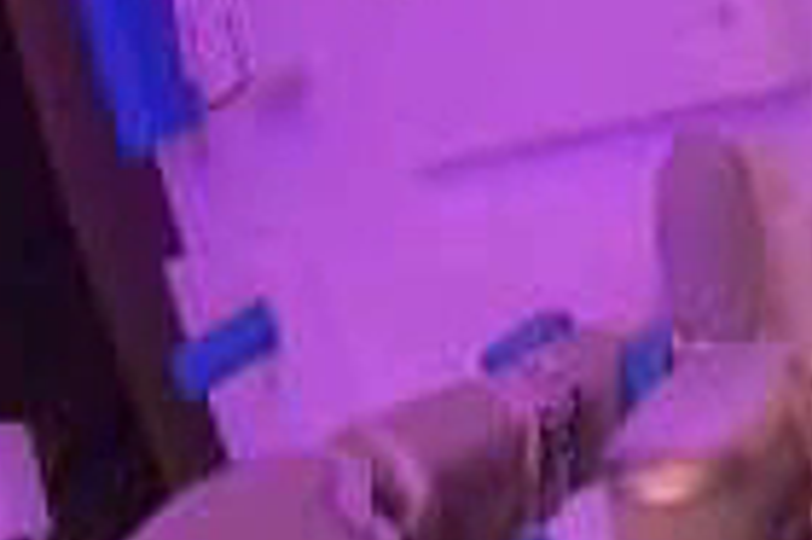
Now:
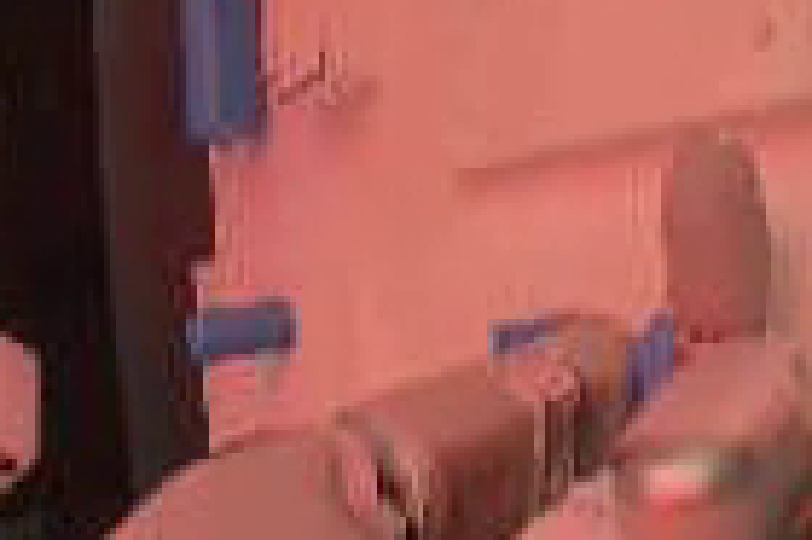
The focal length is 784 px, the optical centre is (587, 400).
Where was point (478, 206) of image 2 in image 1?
[442, 200]
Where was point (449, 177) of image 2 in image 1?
[406, 172]
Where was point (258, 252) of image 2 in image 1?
[228, 254]
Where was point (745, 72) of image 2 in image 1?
[710, 53]
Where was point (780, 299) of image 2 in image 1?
[775, 295]
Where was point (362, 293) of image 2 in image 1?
[342, 291]
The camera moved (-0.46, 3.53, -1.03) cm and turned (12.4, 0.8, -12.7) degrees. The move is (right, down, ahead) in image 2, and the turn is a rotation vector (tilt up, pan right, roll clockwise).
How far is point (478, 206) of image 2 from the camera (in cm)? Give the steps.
Same point in image 1: (442, 200)
Lens distortion: too large to triangulate
Depth by eye: about 20.1 cm
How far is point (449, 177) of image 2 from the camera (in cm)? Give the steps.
Same point in image 1: (406, 172)
Lens distortion: too large to triangulate
Depth by eye: about 20.9 cm
